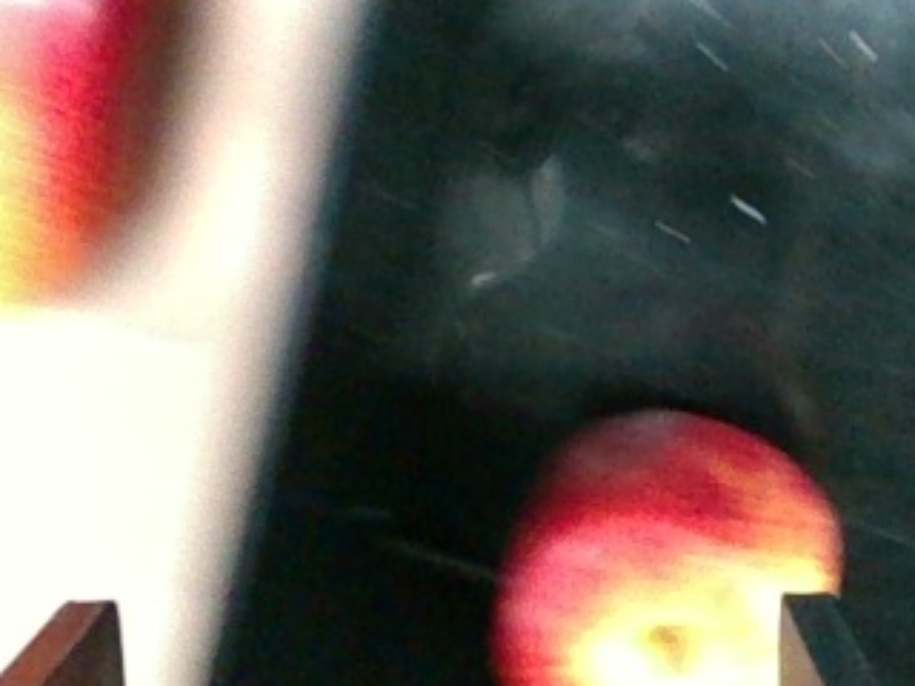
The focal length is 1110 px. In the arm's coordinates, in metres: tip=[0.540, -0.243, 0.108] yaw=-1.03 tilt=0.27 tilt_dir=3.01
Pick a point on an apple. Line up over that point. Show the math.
Apple: at (667, 533)
Spot straight below the gripper: (561, 318)
Error right in the image ≈ 0.030 m
Error up in the image ≈ -0.020 m
Image right, in the arm's axes = (cos(yaw), sin(yaw)) = (cos(-1.03), sin(-1.03)) = (0.515, -0.857)
Image up, in the arm's axes = (-sin(yaw), cos(yaw)) = (0.857, 0.515)
Move = error right * image right + error up * image up = 0.030 * (0.515, -0.857) + (-0.020) * (0.857, 0.515) = (-0.002, -0.036) m
New position = tip + move = (0.540, -0.243) + (-0.002, -0.036) = (0.538, -0.279) m
Distance to move = sqrt((-0.002)^2 + (-0.036)^2) = 0.036 m
Lined up before the move (within 0.02 m)? 0.036 >= 0.02, so no
